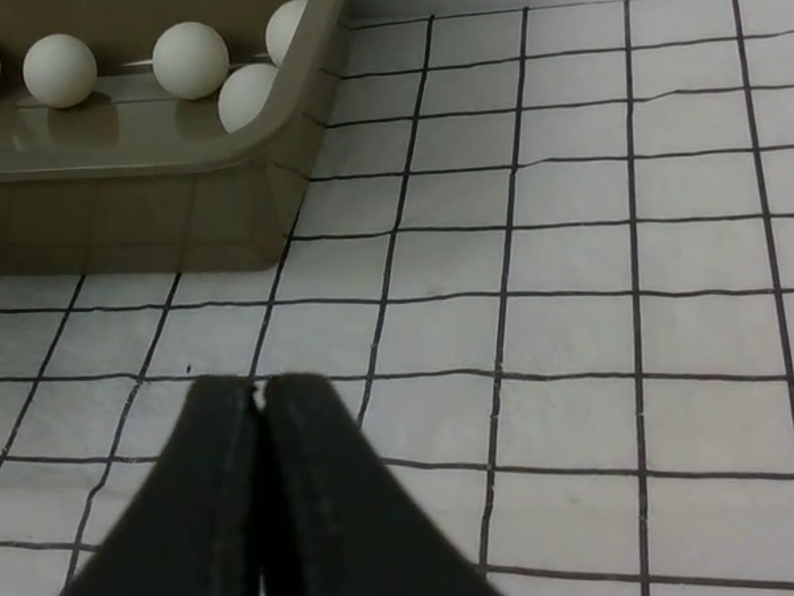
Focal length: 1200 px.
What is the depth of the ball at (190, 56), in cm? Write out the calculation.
Physical span ≈ 4.0 cm
Edges: (190, 21), (190, 99)
Span in the image = 99 - 21 = 78 px
Distance from the camera = focal length * physical span / span in the image = 1200 * 4.0 / 78 = 61.5 cm
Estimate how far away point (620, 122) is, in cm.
52.8
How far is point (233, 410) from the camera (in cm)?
10.5
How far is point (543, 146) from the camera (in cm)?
53.0
